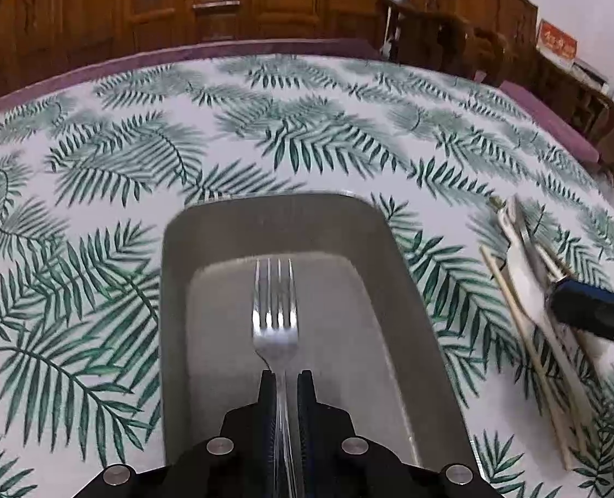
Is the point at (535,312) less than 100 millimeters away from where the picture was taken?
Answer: no
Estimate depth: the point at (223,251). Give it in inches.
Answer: Depth: 8 inches.
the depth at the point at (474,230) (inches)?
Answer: Its depth is about 11 inches.
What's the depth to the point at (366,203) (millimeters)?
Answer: Maybe 195 millimeters.
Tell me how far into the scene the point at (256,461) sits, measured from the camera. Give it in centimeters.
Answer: Maybe 7 centimeters.
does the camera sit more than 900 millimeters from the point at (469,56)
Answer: no
